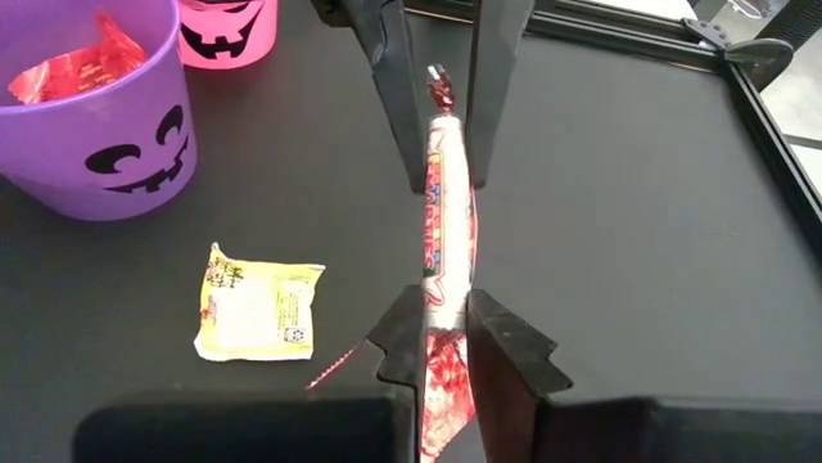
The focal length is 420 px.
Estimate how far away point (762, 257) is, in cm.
38.1
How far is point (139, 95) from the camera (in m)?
0.222
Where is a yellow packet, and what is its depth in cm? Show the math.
Position in the image: (257, 302)
Edge pixels: (199, 300), (312, 315)
Apparent size = sqrt((312 - 199)^2 + (315 - 300)^2) = 114 px
Real size ≈ 7.1 cm
Depth = focal length * real size / apparent size = 420 * 7.1 / 114 = 26.2 cm
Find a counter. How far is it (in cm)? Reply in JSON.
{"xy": [642, 193], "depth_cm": 39.7}
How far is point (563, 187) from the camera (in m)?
0.382
